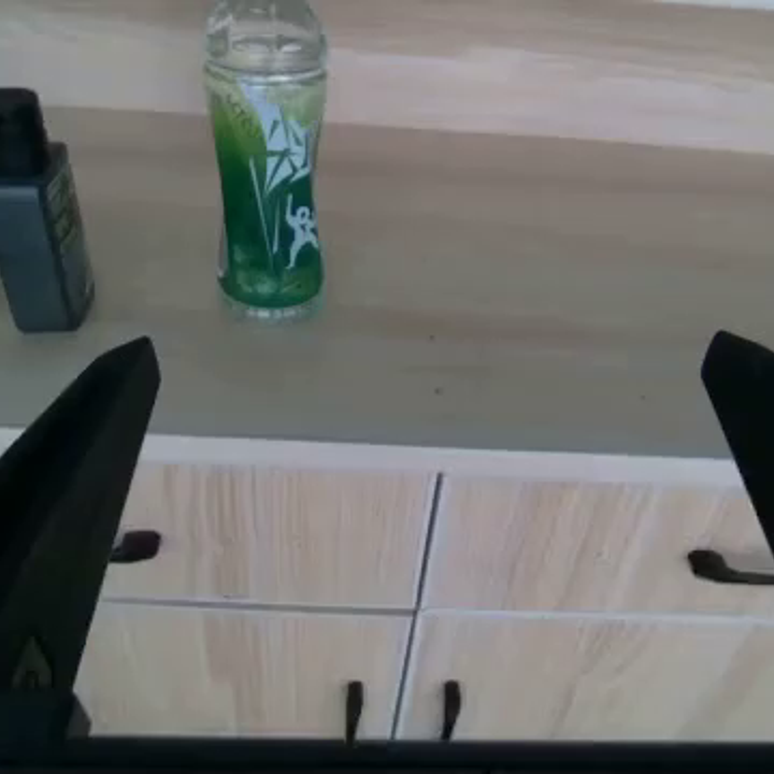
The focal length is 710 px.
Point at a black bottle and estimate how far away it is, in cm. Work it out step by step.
Location: (26, 190)
Opposite edges: (4, 89), (56, 330)
Span in pixels = √((56 - 4)² + (330 - 89)²) = 247 px
True span ≈ 13.5 cm
Distance from the camera = focal length · true span / span in pixels = 710 · 13.5 / 247 = 38.8 cm
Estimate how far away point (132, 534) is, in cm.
41.3
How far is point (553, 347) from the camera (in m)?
0.48
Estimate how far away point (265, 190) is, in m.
0.39
